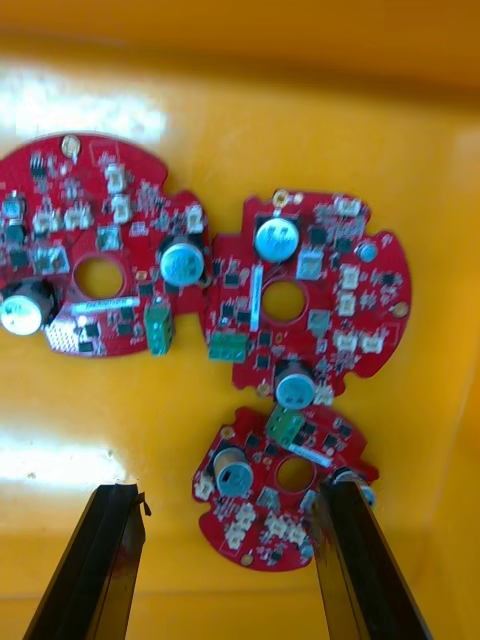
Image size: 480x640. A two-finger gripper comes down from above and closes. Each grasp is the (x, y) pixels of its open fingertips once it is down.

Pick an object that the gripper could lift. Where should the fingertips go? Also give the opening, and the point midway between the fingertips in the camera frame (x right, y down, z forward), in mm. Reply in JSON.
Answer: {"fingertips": [[149, 213], [228, 272]], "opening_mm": 38, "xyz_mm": [-16, -26, 153]}

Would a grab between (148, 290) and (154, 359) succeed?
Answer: Yes

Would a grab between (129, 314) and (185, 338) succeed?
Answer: Yes

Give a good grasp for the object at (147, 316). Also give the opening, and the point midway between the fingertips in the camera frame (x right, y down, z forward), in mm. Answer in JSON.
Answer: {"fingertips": [[126, 326], [194, 322]], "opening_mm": 29, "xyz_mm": [-30, 6, 167]}

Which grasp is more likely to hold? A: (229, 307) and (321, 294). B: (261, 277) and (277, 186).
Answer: B

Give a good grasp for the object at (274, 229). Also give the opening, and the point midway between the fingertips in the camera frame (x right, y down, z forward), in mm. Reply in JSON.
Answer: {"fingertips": [[236, 265], [309, 199]], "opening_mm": 38, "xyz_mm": [16, -30, 155]}

